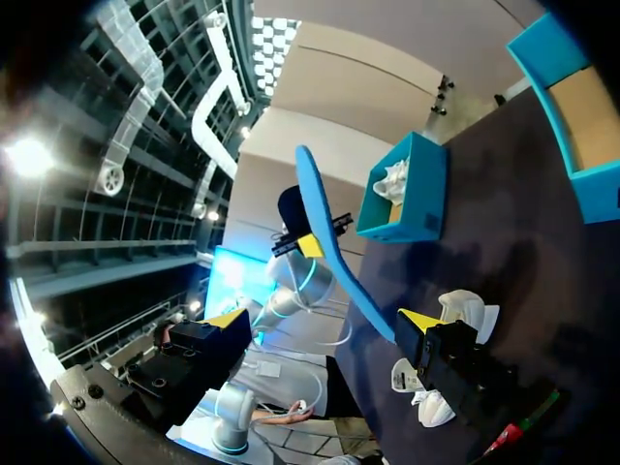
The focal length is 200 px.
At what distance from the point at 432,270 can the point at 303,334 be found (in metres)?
2.096

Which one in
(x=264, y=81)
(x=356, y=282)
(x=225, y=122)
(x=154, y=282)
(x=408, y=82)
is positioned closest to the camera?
(x=356, y=282)

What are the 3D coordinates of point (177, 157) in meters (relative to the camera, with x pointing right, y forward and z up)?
(-3.784, 4.001, 2.103)

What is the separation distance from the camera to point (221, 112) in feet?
15.413

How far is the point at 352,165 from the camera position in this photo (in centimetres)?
185.7

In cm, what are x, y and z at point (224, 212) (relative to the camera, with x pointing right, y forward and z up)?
(-342.4, 642.6, 88.9)

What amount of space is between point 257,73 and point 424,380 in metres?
6.810

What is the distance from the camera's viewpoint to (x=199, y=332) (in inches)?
2.63

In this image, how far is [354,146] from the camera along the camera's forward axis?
76.89 inches

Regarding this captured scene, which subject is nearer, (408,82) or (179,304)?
(408,82)

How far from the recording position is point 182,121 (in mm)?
3265

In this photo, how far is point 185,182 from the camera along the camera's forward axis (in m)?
4.615

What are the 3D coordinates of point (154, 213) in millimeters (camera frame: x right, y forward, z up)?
(-4396, 3938, 646)

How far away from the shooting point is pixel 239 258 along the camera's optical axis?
1739 millimetres

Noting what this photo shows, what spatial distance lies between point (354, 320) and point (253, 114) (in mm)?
6763

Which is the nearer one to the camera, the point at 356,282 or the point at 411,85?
the point at 356,282

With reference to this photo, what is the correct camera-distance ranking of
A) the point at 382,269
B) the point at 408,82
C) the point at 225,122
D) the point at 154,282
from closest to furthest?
the point at 382,269 → the point at 408,82 → the point at 154,282 → the point at 225,122

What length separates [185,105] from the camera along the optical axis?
3.253 meters

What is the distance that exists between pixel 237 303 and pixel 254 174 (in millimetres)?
1228

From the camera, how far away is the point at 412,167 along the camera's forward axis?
493 mm

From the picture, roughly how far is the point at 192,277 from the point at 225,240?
5.355m

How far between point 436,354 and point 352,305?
99.5 centimetres

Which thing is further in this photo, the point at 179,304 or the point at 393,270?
the point at 179,304
